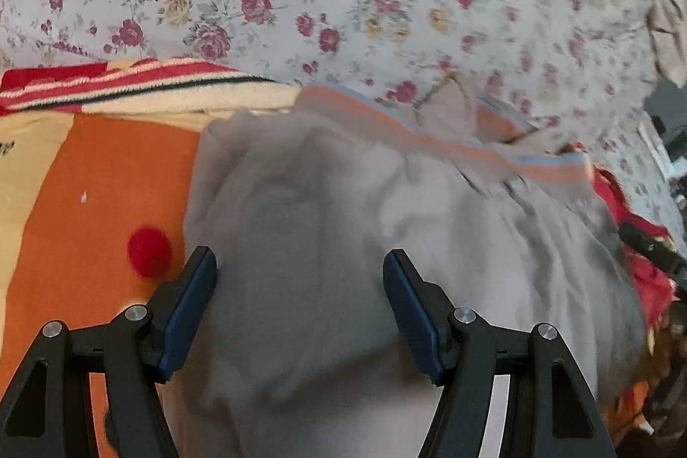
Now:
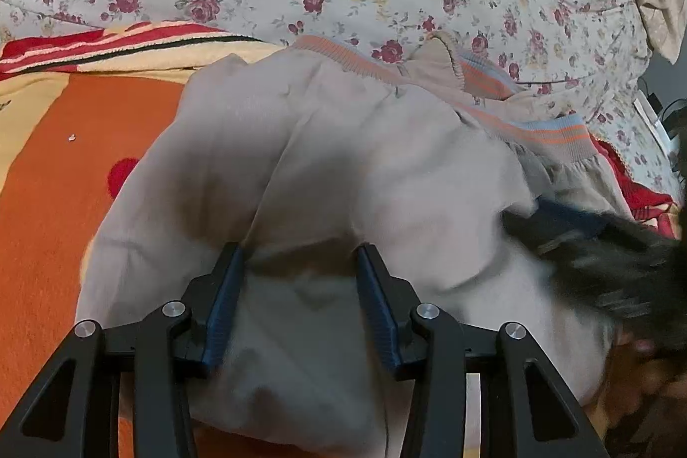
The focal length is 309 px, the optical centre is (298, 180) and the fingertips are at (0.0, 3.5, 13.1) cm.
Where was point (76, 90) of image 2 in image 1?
[83, 133]
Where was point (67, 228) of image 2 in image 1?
[94, 301]
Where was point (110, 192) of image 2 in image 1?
[134, 266]
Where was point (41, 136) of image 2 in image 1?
[52, 189]
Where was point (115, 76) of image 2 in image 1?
[123, 118]
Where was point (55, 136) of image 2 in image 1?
[66, 189]
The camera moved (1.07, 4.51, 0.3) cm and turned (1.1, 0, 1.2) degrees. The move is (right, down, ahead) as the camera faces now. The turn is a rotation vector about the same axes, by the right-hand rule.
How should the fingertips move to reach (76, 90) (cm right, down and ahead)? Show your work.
Same point in image 1: (83, 133)
Lens distortion: too large to triangulate
Depth ≈ 19.5 cm
Right of the camera ≈ -18.0 cm
Down from the camera ≈ -7.3 cm
From the fingertips = (right, down, depth) - fingertips = (-18.0, -7.3, 19.5) - (0.0, 3.5, 13.1) = (-18.0, -10.8, 6.4) cm
Is that point where the fingertips would close? no
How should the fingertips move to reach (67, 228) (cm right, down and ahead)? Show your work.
Same point in image 1: (94, 301)
Lens distortion: too large to triangulate
Depth ≈ 12.7 cm
Right of the camera ≈ -12.1 cm
Down from the camera ≈ 2.5 cm
From the fingertips = (right, down, depth) - fingertips = (-12.1, 2.5, 12.7) - (0.0, 3.5, 13.1) = (-12.1, -1.0, -0.4) cm
Is that point where the fingertips would close? no
